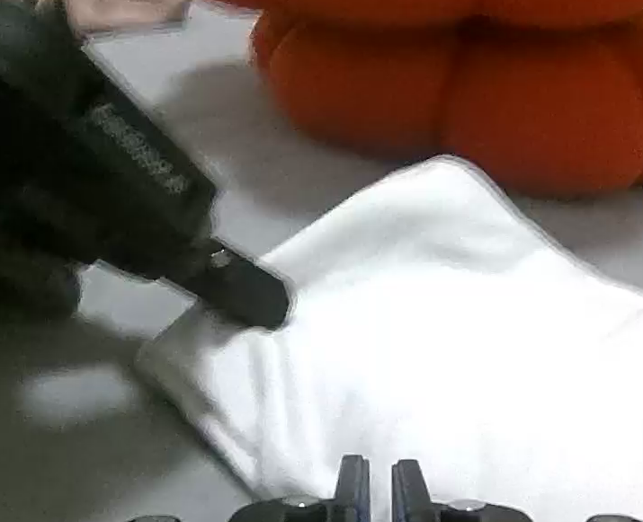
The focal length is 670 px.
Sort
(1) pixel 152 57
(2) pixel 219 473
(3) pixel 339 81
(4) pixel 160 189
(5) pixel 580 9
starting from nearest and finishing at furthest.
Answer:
(4) pixel 160 189, (2) pixel 219 473, (5) pixel 580 9, (3) pixel 339 81, (1) pixel 152 57

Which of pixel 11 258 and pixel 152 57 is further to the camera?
pixel 152 57

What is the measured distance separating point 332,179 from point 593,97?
0.15 metres

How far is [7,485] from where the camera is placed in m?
0.17

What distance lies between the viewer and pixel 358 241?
8.60 inches

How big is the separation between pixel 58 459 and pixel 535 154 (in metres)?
0.26

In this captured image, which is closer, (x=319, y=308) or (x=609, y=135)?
(x=319, y=308)

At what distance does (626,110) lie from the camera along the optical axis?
1.060 ft

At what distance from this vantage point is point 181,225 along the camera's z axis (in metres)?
0.16

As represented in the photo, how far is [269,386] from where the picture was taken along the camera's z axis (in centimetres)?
17.8

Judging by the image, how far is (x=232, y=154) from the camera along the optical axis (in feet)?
1.30

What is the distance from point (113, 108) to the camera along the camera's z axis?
13.6 centimetres

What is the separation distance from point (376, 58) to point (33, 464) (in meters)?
0.26

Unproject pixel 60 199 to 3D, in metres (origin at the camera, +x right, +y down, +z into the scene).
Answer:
(-0.060, -0.015, 0.145)

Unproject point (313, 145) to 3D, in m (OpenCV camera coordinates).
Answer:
(-0.006, -0.072, 0.408)

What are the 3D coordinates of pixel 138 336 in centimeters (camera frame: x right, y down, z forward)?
(-6.9, 2.7, 24.1)

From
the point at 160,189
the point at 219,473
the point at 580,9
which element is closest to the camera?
the point at 160,189

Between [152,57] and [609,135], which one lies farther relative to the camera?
[152,57]

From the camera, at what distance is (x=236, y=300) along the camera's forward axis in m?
0.19

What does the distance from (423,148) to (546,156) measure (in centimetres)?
7.0

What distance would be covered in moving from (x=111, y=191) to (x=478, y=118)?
0.23 metres

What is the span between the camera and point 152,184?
14.6 cm

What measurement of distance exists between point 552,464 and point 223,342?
10.1 cm
